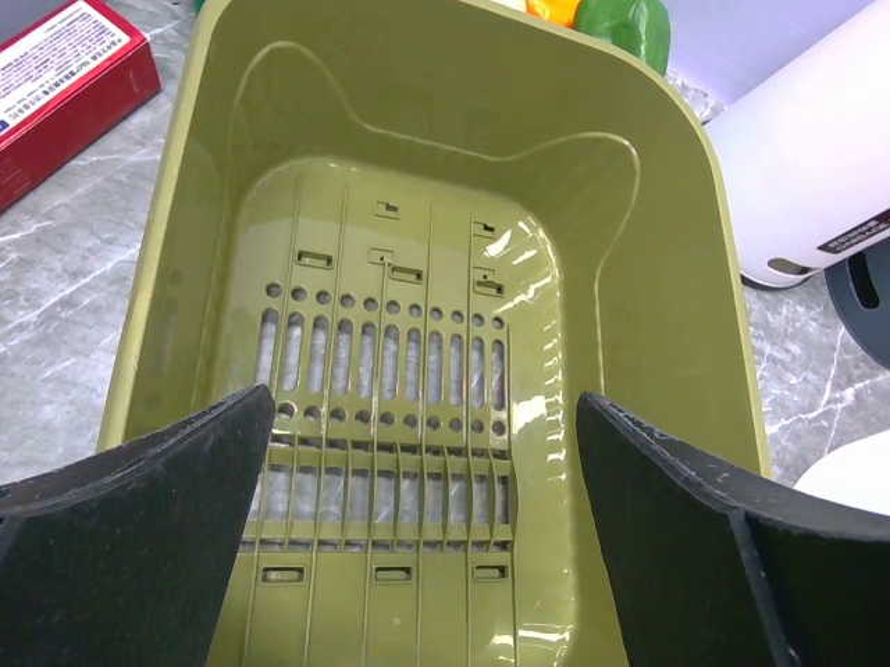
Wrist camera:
Question: Is a rightward sweep from the image centre the one that risks meeting the red box located at [78, 70]?
Answer: No

Question: If every pixel's y were replaced by height minus y, which side would the red box located at [78, 70] land on, right or left?
Answer: Left

